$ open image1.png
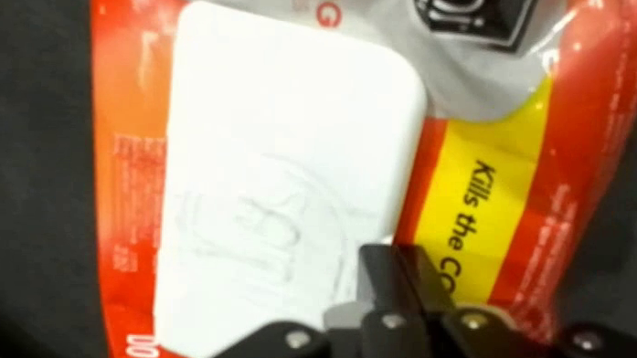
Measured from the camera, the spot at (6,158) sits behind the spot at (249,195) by 0.090 m.
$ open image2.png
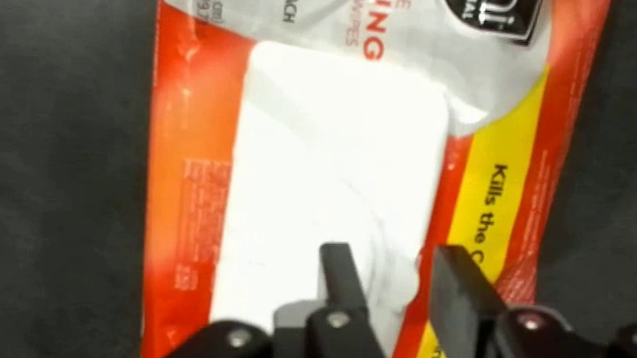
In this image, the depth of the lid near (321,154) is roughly 0.206 m.
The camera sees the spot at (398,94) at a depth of 0.200 m.
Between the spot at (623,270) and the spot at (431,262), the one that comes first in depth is the spot at (431,262).
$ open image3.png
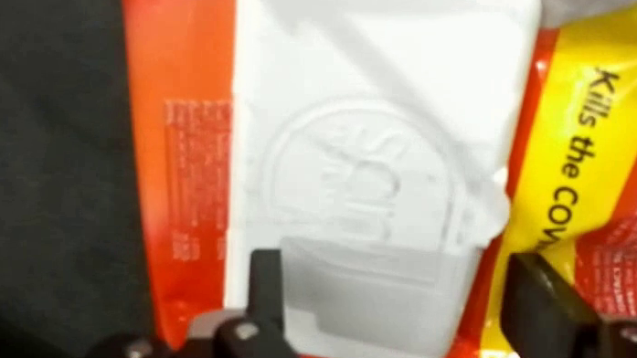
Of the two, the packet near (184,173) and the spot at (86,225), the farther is the spot at (86,225).
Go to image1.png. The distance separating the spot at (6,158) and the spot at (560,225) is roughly 0.209 m.
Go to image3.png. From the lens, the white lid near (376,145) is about 0.162 m away.
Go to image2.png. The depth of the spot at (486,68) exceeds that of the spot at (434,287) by 0.026 m.
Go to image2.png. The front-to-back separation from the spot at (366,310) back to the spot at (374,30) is 0.066 m.
